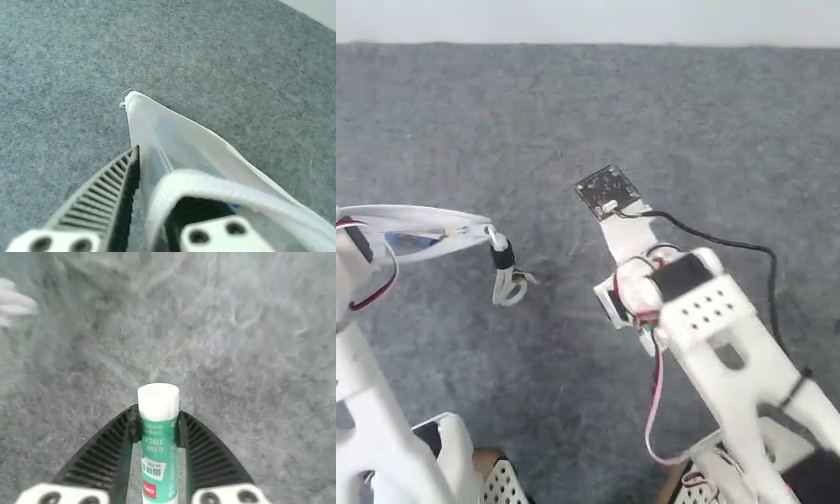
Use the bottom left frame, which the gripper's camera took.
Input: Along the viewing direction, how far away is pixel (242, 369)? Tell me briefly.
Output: Roughly 20.2 centimetres.
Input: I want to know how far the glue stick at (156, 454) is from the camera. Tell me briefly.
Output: Looks like 12.4 centimetres.
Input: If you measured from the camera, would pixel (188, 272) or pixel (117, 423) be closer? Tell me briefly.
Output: Pixel (117, 423), it seems.
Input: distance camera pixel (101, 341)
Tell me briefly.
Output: Looks like 19.4 centimetres.
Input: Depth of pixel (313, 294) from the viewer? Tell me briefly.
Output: Approximately 20.0 centimetres.
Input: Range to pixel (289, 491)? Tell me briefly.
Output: Roughly 20.3 centimetres.
